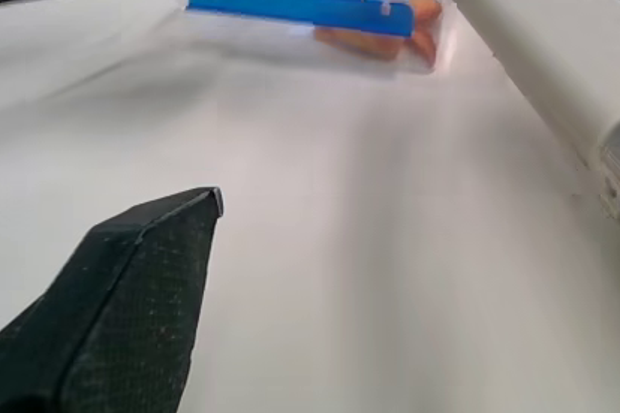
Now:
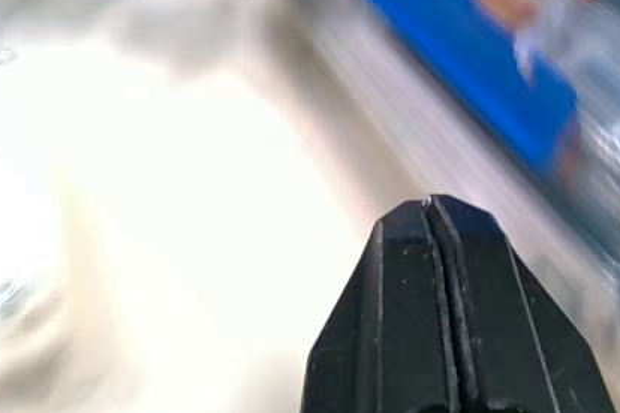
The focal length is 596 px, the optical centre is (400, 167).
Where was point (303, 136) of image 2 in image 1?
[597, 284]
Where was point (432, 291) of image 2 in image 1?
on the gripper
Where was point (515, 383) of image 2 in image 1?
on the gripper
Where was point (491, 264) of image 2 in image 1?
on the gripper
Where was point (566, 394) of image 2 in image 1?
on the gripper
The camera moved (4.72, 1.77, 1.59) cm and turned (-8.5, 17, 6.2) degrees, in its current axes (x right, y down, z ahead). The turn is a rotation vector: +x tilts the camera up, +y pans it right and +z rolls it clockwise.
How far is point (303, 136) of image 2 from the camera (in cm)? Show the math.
Same point in image 1: (597, 284)
Lens distortion: small
Without the rotation = (597, 284) rotated by (8.5, -17, -6.2) degrees = (418, 179)
Shift in x = 418 - 303 = 115 px
Pixels from centre = 418 - 400 = 18 px
Depth = (focal length * move right - pixels from centre * move ahead) / shift = (596 * 4.72 - 18 * 1.59) / 115 = (2813.12 - 28.62) / 115 = 2784.5 / 115 = 24.2 cm
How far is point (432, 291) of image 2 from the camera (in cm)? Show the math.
Same point in image 1: it moves with the camera, so can't triangulate
Depth by eye ~ 6.8 cm
